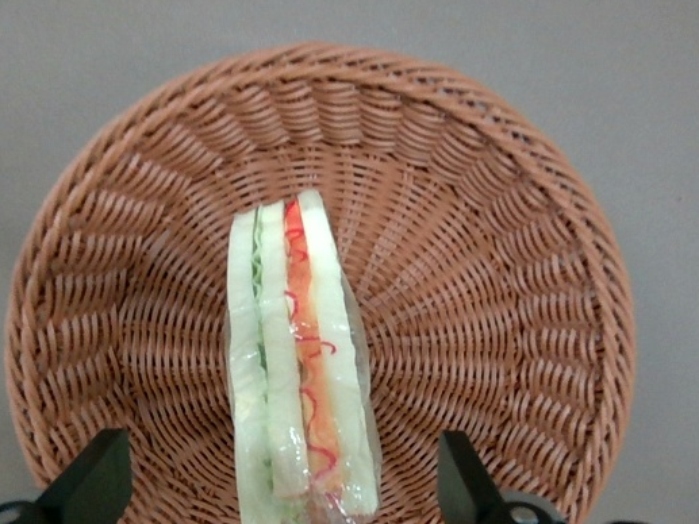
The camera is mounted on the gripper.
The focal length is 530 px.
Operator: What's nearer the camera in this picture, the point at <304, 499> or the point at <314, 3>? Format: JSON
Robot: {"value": "point at <304, 499>"}
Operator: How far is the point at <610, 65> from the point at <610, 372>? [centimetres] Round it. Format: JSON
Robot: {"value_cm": 17}
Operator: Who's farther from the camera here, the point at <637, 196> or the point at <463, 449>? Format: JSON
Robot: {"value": "point at <637, 196>"}
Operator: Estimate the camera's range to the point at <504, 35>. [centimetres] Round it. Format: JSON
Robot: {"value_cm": 29}
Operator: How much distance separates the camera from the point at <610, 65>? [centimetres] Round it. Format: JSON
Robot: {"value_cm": 29}
